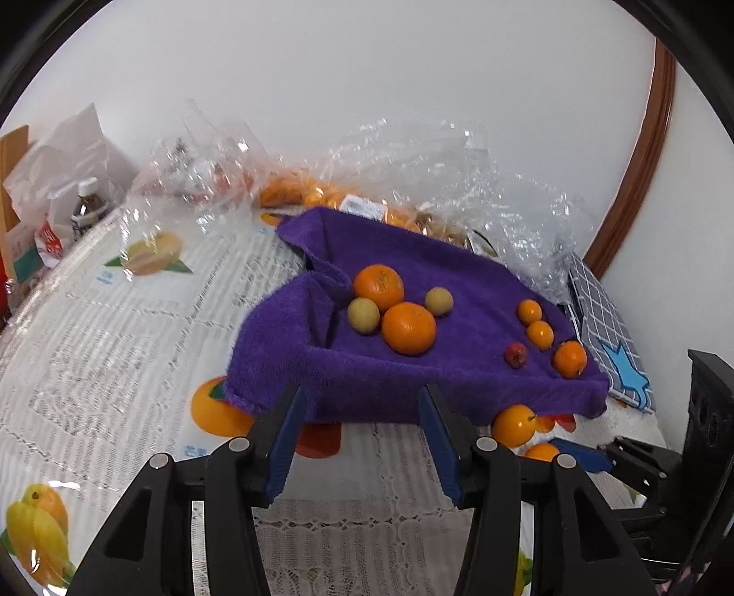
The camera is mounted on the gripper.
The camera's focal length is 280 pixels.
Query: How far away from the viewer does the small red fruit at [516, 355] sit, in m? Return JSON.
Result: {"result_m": 0.230}
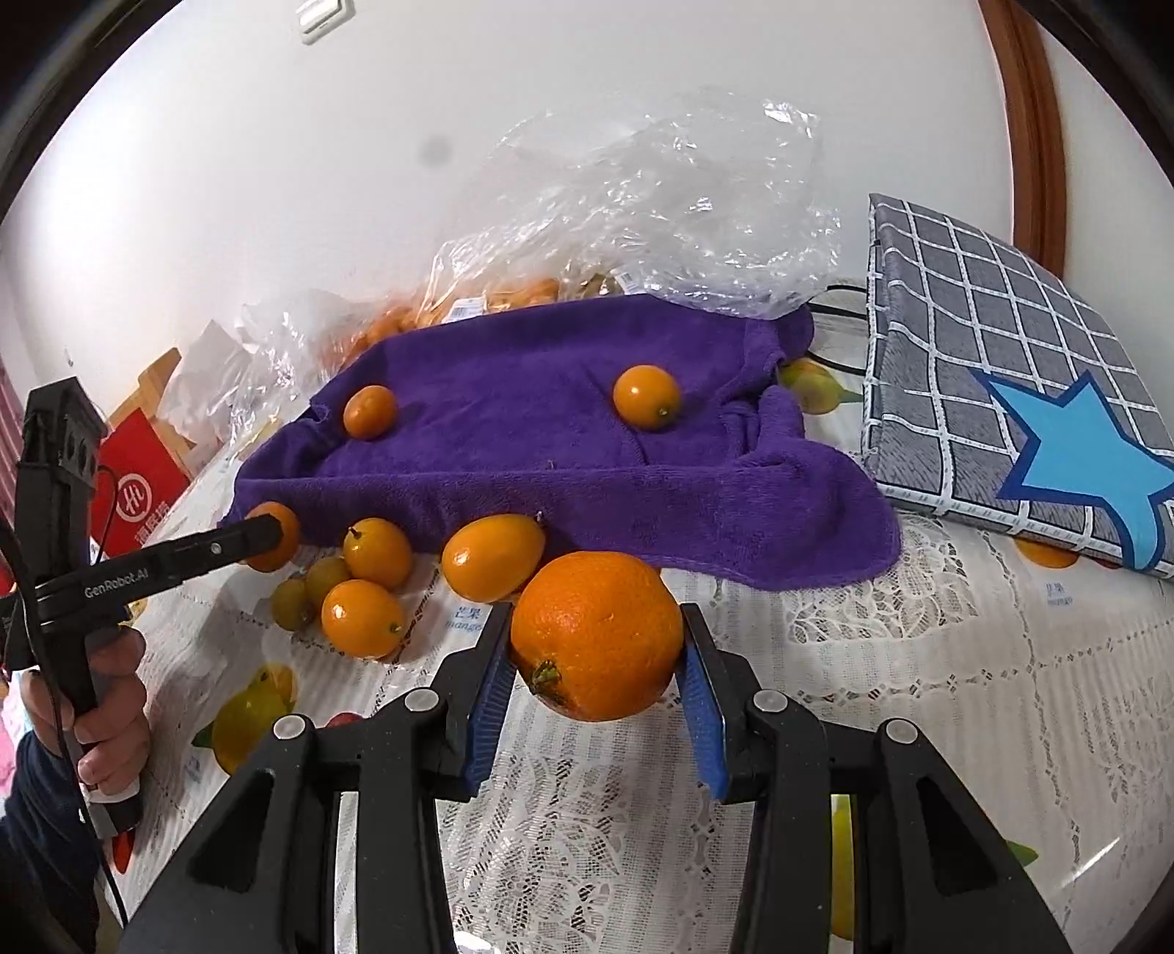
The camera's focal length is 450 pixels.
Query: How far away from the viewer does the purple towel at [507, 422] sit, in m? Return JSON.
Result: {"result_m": 0.267}
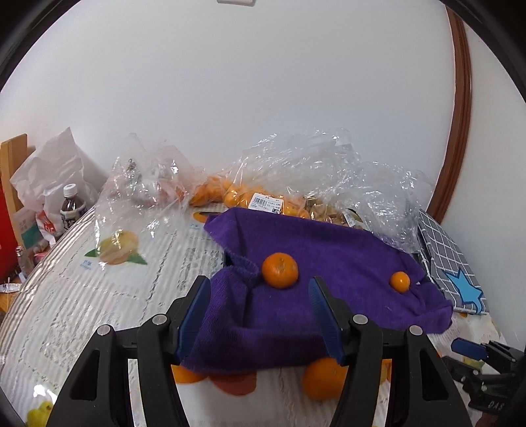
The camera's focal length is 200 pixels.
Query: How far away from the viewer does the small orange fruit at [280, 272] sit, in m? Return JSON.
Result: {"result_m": 0.209}
